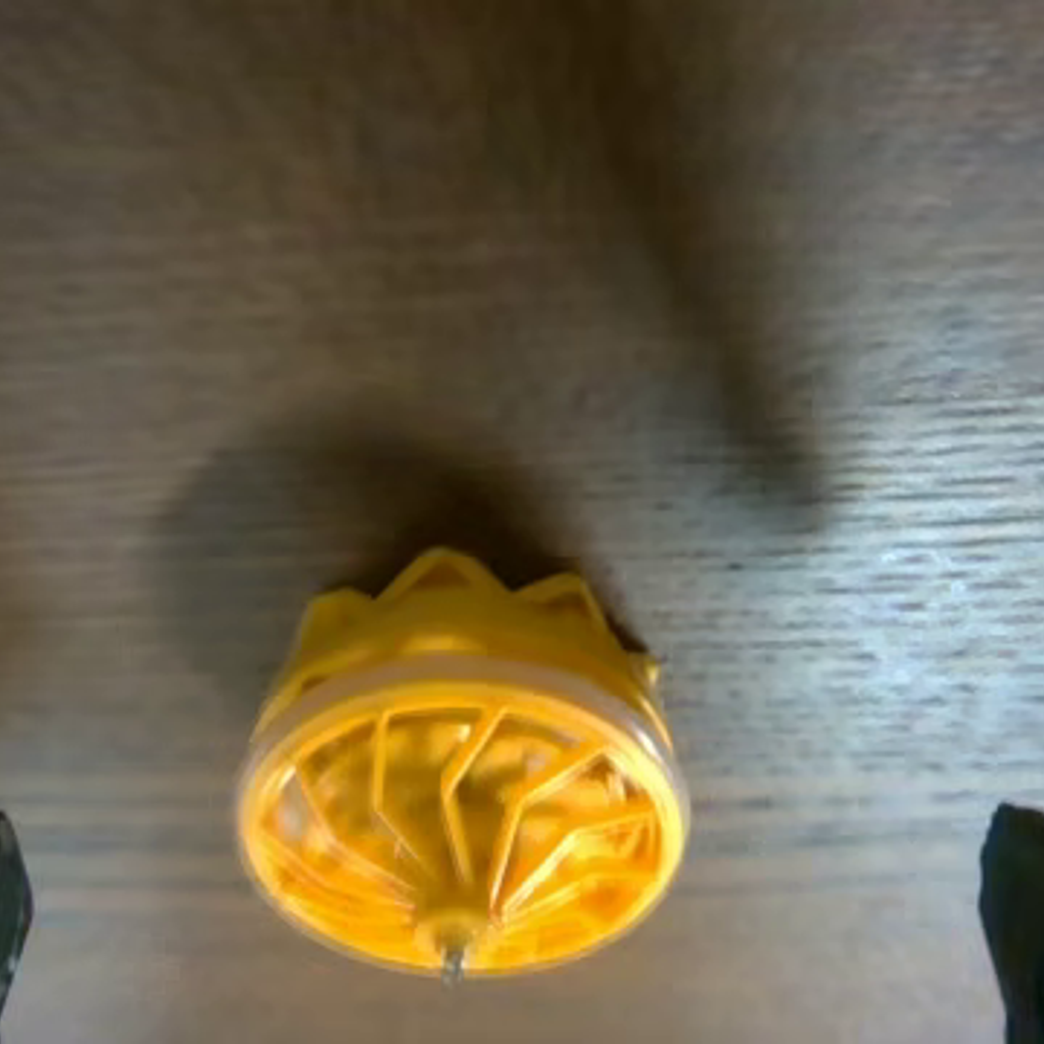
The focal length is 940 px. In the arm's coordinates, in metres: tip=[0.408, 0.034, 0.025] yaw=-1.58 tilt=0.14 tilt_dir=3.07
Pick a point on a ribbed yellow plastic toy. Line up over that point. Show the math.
Ribbed yellow plastic toy: at (465, 793)
Where the gripper would land: (477, 817)
Gap right in the image: about -0.001 m
Gap up in the image: about 0.001 m
Image right, in the arm's axes = (cos(yaw), sin(yaw)) = (cos(-1.58), sin(-1.58)) = (-0.009, -1.000)
Image up, in the arm's axes = (-sin(yaw), cos(yaw)) = (1.000, -0.009)
Move = gap right * image right + gap up * image up = -0.001 * (-0.009, -1.000) + 0.001 * (1.000, -0.009) = (0.001, 0.001) m
Goal = tip + move = (0.408, 0.034) + (0.001, 0.001) = (0.409, 0.035) m
Distance to move = sqrt(0.001^2 + 0.001^2) = 0.001 m
Lined up to begin with (within 0.02 m)? 0.001 < 0.02, so yes
